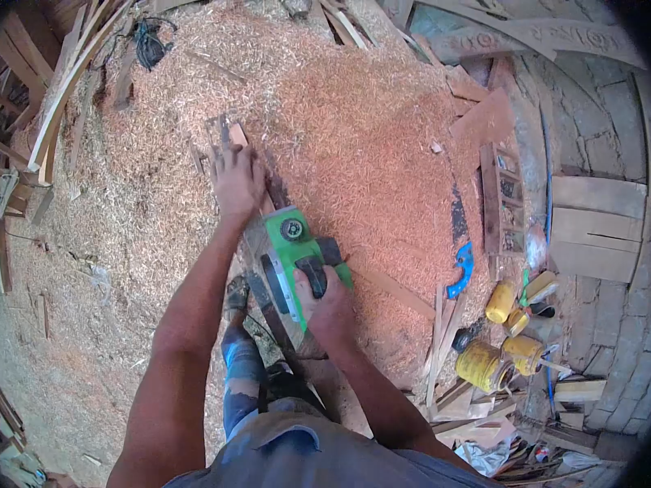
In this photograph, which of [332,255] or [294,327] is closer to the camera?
[332,255]

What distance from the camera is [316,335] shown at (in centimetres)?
37.7

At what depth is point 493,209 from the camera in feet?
2.112

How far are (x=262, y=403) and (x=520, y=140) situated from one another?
4.341ft

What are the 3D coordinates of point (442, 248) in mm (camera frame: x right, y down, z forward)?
(348, 13, 688)

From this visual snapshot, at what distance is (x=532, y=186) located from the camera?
80.5cm

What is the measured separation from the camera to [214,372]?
1122 millimetres

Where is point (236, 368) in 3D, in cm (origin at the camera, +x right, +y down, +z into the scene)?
(-26.2, 37.6, 64.9)

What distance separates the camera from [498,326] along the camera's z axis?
0.853m

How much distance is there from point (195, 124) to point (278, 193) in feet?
0.980

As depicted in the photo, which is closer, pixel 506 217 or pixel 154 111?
pixel 154 111

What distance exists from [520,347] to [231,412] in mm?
1136

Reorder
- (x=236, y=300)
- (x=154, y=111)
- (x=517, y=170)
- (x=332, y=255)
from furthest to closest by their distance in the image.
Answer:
(x=236, y=300)
(x=517, y=170)
(x=154, y=111)
(x=332, y=255)

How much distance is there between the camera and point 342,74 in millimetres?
581

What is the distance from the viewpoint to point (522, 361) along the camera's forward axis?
28.47 inches

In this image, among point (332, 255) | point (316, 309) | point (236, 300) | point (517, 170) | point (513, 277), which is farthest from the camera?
point (236, 300)

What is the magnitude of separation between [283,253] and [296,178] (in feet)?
0.699

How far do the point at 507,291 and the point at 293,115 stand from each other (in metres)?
0.890

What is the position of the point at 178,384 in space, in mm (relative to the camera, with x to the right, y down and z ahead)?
(-143, 139, 186)

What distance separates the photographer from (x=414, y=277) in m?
0.666

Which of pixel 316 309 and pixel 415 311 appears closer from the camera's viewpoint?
pixel 316 309

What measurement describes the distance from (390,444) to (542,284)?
95.3 cm

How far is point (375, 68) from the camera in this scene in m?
0.586
